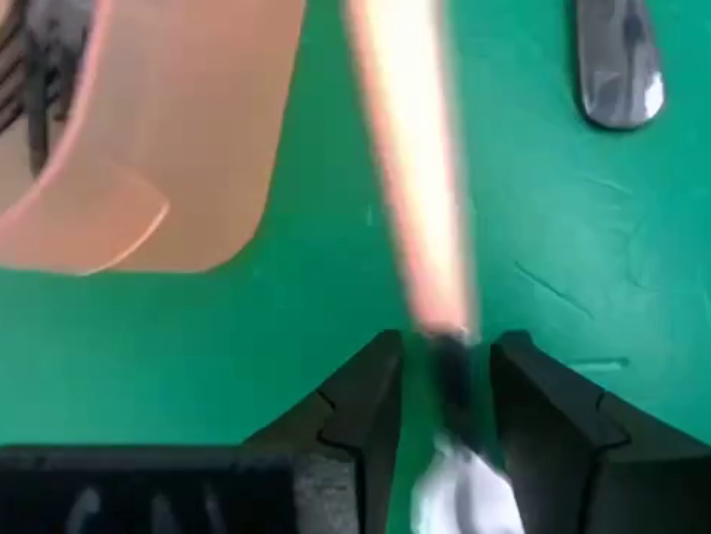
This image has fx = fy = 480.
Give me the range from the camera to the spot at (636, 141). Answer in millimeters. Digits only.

101

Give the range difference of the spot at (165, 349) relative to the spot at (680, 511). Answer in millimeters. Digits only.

74

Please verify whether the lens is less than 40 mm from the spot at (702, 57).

no

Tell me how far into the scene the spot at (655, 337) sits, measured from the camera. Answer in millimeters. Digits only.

94

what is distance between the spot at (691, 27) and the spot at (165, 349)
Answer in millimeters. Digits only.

141

